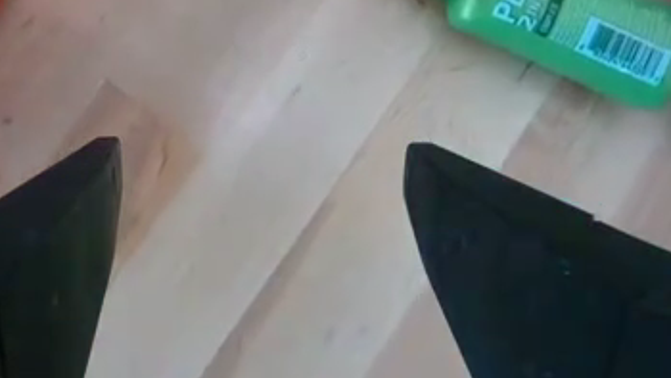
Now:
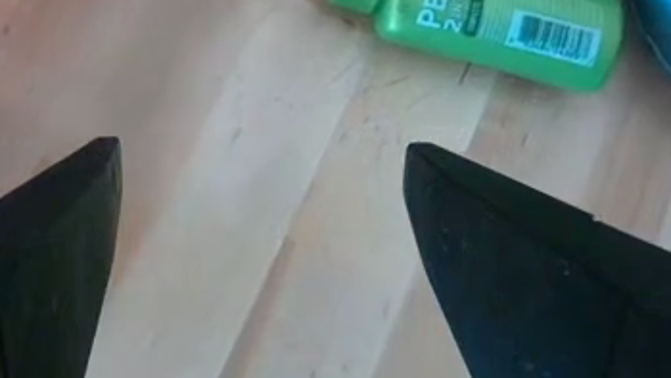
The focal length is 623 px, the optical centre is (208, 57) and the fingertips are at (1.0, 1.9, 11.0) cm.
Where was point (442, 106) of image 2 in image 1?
[498, 99]
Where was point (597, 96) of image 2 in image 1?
[652, 115]
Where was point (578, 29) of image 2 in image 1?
[649, 47]
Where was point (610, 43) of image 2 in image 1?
out of view
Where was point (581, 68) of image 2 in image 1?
[646, 85]
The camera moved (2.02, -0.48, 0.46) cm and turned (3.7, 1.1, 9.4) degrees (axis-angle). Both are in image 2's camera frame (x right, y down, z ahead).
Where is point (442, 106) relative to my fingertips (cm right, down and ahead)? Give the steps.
Match in image 1: (498, 99)
Lens distortion: small
With the camera's turn undone = (498, 99) rotated by (-3.7, -1.1, -9.4) degrees = (491, 92)
Parallax in x = 491 − 442 = 49 px
Pixels from centre = 491 − 208 = 283 px
Depth = (focal length × move right − pixels from centre × move ahead) ÷ parallax = (623 × 2.02 − 283 × 0.46) ÷ 49 = (1258.46 − 130.18) ÷ 49 = 1128.28 ÷ 49 = 23.0 cm
Right of the camera = (x − centre x) × depth ÷ focal length = (442 − 208) × 23.0 ÷ 623 = 8.6 cm
Down from the camera = (y − centre y) × depth ÷ focal length = (106 − 57) × 23.0 ÷ 623 = 1.8 cm
From the fingertips = (right, down, depth) − fingertips = (8.6, 1.8, 23.0) − (1.0, 1.9, 11.0) = (7.6, -0.1, 12.0) cm
Is that point where the fingertips would close? no
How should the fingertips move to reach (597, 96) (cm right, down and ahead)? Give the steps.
Match in image 1: (652, 115)
Lens distortion: small
With the camera's turn undone = (652, 115) rotated by (-3.7, -1.1, -9.4) degrees = (643, 83)
Parallax in x = 643 − 597 = 46 px
Pixels from centre = 643 − 208 = 435 px
Depth = (focal length × move right − pixels from centre × move ahead) ÷ parallax = (623 × 2.02 − 435 × 0.46) ÷ 46 = (1258.46 − 200.1) ÷ 46 = 1058.36 ÷ 46 = 23.0 cm
Right of the camera ≈ 14.5 cm
Down from the camera ≈ 1.5 cm
From the fingertips = (right, down, depth) − fingertips = (14.5, 1.5, 23.0) − (1.0, 1.9, 11.0) = (13.5, -0.4, 12.0) cm
Is that point where the fingertips would close? no
